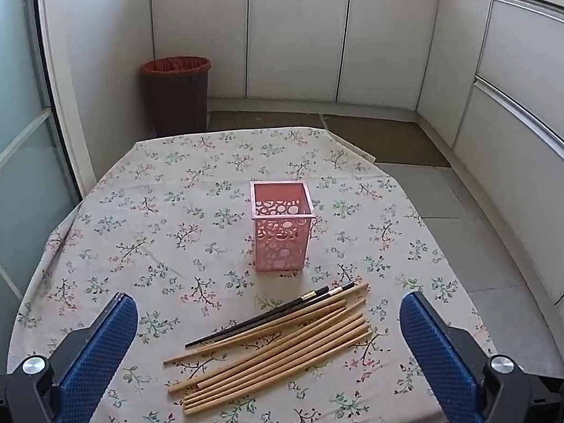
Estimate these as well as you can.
Is the width of the pink perforated holder at (284,216) above 3.9 centimeters? Reply YES or NO.
YES
How far is the dark bin at (174,84) from where the picture was taken? Tell me briefly.
Estimated at 107.3 centimeters.
How far does the wooden chopstick at (269,381) lie from the point of view of this shot? Answer in a sentence.
The camera is 29.9 centimeters from the wooden chopstick at (269,381).
Can u tell how long the pink perforated holder at (284,216) is
Answer in a sentence.
My estimate is 11.2 centimeters.
Which is further into the scene, the floral cloth at (162,231) or the pink perforated holder at (284,216)? Answer in a sentence.
The floral cloth is further away.
